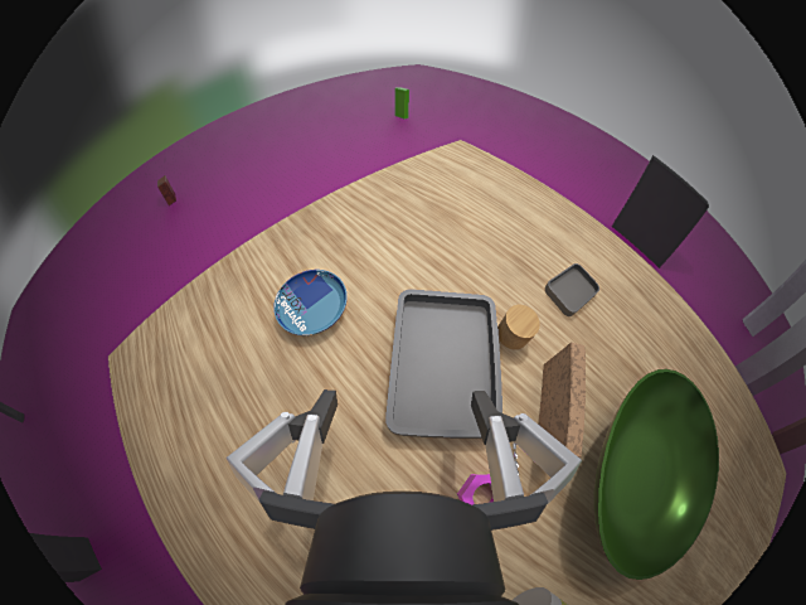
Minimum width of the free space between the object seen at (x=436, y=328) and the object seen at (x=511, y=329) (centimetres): 0.5
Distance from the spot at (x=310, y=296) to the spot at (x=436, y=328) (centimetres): 12.3
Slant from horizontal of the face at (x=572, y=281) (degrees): 0
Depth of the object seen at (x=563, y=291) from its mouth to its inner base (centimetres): 0.8
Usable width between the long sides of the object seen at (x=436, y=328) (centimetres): 7.7
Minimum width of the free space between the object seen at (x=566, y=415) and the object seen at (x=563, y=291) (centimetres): 6.2
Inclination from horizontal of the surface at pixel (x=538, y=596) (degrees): 90
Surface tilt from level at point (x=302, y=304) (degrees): 0
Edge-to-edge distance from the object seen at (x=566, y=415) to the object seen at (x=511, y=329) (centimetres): 2.5
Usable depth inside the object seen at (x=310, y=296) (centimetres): 0.9
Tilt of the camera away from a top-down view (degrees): 32
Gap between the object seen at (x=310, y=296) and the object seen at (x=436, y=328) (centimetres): 4.6
